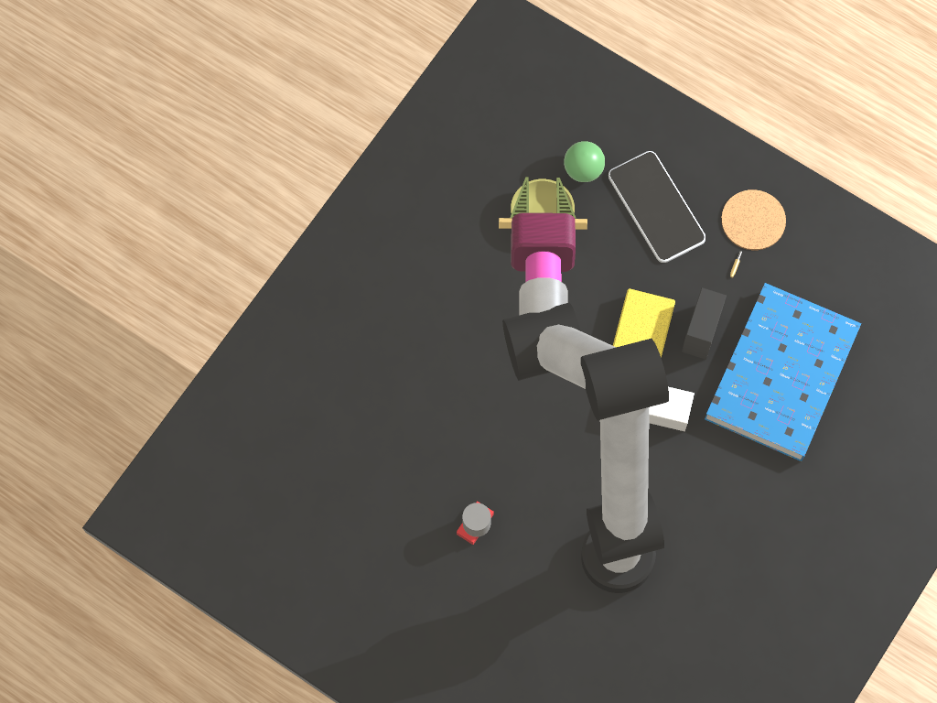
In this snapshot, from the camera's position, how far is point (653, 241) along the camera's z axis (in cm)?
291.8

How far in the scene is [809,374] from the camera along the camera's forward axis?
2835mm

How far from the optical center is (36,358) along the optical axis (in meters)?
3.652

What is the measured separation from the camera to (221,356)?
2877 millimetres

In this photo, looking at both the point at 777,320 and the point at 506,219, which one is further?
the point at 777,320

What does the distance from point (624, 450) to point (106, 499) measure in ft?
2.566

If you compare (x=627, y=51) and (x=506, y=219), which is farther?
(x=627, y=51)

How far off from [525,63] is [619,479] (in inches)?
31.15

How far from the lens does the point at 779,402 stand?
9.260 ft

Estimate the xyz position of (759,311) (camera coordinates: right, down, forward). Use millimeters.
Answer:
(393, -54, 2864)

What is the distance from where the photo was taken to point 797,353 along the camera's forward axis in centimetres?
284.4

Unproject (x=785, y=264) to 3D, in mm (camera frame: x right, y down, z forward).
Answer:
(436, -119, 2914)

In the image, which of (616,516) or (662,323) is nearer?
(616,516)

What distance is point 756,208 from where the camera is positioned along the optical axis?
293.7 centimetres

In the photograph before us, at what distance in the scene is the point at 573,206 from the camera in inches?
114.65

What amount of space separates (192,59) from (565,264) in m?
1.517

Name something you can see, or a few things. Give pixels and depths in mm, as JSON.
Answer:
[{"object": "ball", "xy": [584, 161], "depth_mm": 2906}, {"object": "box", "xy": [704, 323], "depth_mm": 2812}]

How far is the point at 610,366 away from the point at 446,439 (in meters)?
0.590
